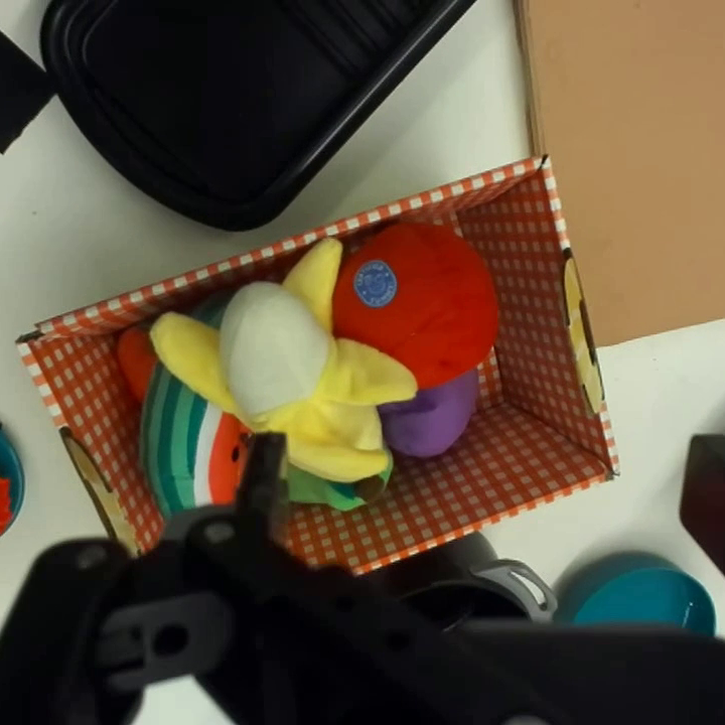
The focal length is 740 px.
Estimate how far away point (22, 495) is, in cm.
44.5
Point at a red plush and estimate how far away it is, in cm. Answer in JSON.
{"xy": [414, 300], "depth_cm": 32.9}
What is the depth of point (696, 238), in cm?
47.0
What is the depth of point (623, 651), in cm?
9.3
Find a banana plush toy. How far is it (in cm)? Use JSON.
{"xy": [302, 384], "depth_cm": 31.7}
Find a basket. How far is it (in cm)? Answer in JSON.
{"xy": [531, 454], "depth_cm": 42.5}
